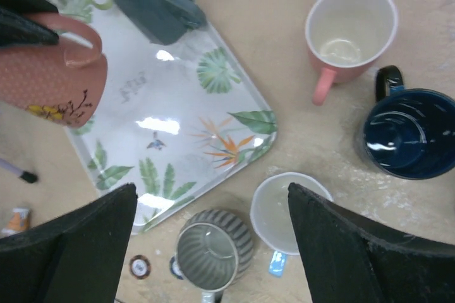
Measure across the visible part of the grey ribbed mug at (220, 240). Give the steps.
True span ≈ 10.1 cm
Opposite edges: (187, 280), (239, 219)
Span in the image = √((239 - 187)² + (280 - 219)²) = 80 px
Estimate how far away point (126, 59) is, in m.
0.46
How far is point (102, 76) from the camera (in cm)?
24.6
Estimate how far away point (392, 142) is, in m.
0.34
